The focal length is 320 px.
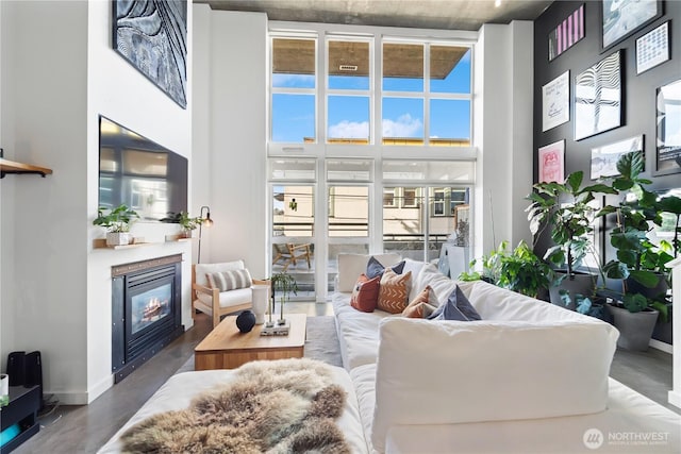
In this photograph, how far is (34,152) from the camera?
2.19 m

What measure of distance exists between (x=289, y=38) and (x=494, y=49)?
347 cm

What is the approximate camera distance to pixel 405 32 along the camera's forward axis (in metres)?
5.43

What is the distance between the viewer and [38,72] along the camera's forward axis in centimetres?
218

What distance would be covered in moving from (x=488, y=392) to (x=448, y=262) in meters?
4.94

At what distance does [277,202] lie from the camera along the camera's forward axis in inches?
213

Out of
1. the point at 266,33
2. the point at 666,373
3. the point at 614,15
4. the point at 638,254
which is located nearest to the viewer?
the point at 666,373

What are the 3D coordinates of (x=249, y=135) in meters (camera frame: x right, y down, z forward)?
(-1.45, -1.46, 5.06)

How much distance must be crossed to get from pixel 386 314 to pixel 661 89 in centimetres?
371

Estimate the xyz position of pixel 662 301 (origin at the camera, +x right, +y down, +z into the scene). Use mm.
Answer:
(3290, 761, 3254)

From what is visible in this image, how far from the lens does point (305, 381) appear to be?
1.45 m

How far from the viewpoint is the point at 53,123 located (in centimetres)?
220

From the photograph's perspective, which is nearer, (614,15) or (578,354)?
(578,354)

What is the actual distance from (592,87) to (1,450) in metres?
6.50

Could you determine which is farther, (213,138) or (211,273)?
(213,138)

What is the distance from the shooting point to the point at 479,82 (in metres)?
5.54

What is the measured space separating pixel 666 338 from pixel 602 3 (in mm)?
4089

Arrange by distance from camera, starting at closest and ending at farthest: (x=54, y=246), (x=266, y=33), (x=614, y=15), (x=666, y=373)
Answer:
1. (x=54, y=246)
2. (x=666, y=373)
3. (x=614, y=15)
4. (x=266, y=33)

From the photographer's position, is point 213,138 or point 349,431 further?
point 213,138

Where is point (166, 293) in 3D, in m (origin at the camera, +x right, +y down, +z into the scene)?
(-1.84, 0.71, 3.36)

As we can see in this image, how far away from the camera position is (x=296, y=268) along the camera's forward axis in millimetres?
5469

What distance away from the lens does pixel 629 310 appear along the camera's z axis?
125 inches

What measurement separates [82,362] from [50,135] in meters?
1.59
